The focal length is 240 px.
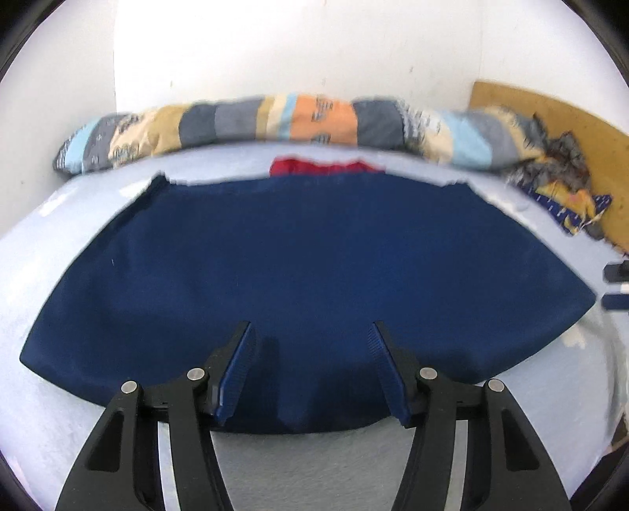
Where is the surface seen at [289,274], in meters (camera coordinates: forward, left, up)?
(0.180, 0.018, -0.008)

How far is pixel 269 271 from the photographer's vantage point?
0.18 metres

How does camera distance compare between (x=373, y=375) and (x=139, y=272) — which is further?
(x=139, y=272)

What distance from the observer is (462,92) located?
86.6cm

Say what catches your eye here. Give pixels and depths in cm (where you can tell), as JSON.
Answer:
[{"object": "folded navy garment", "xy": [307, 267], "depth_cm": 18.5}, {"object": "white wall", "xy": [274, 47]}, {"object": "patchwork quilt roll", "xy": [244, 122], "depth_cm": 51.2}]

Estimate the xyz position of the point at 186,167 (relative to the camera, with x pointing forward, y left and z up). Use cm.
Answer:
(44.5, 27.3, 20.8)

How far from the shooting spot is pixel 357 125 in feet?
1.71

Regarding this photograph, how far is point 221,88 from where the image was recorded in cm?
82.5

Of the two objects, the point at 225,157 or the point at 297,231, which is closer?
the point at 297,231

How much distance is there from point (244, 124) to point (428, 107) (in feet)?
3.23

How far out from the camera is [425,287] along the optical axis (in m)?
0.18

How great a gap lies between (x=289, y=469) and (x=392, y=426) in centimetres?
6.6

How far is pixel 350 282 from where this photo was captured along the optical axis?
0.584 feet

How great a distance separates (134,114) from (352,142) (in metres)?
0.70

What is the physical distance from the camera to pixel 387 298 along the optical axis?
16.9 centimetres

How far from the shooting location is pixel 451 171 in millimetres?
507

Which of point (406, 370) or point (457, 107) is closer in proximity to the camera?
point (406, 370)

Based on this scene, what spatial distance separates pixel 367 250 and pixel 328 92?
3.391ft
